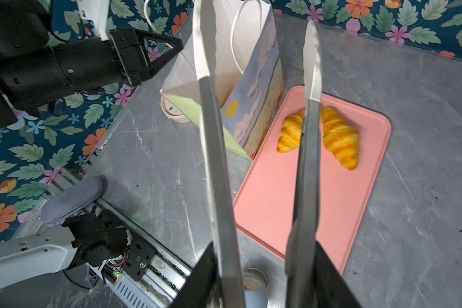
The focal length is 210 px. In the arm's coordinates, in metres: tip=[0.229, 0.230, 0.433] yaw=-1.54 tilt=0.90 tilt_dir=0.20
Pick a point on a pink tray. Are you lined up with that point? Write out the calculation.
Pink tray: at (264, 198)
Where the gripper would land if it went straight down: (260, 251)
Error right in the picture ≈ -0.078 m
Error up in the picture ≈ 0.073 m
Picture right, in the arm's axes = (cos(yaw), sin(yaw)) = (cos(-1.54), sin(-1.54)) = (0.031, -1.000)
Picture up, in the arm's axes = (-sin(yaw), cos(yaw)) = (1.000, 0.031)
Move = error right × picture right + error up × picture up = -0.078 × (0.031, -1.000) + 0.073 × (1.000, 0.031) = (0.071, 0.080) m
Goal = tip + move = (0.229, 0.230) + (0.071, 0.080) = (0.300, 0.310) m
Length of the move = √(0.071² + 0.080²) = 0.107 m
Lined up (within 0.02 m)? 0.107 ≥ 0.02, so no
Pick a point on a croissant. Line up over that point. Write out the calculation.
Croissant: at (341, 136)
Where the gripper would land if it went straight down: (260, 251)
Error right in the picture ≈ 0.107 m
Error up in the picture ≈ 0.188 m
Picture right, in the arm's axes = (cos(yaw), sin(yaw)) = (cos(-1.54), sin(-1.54)) = (0.031, -1.000)
Picture up, in the arm's axes = (-sin(yaw), cos(yaw)) = (1.000, 0.031)
Move = error right × picture right + error up × picture up = 0.107 × (0.031, -1.000) + 0.188 × (1.000, 0.031) = (0.191, -0.101) m
Goal = tip + move = (0.229, 0.230) + (0.191, -0.101) = (0.420, 0.129) m
Length of the move = √(0.191² + (-0.101)²) = 0.216 m
Lined up to begin with (within 0.02 m)? 0.216 ≥ 0.02, so no
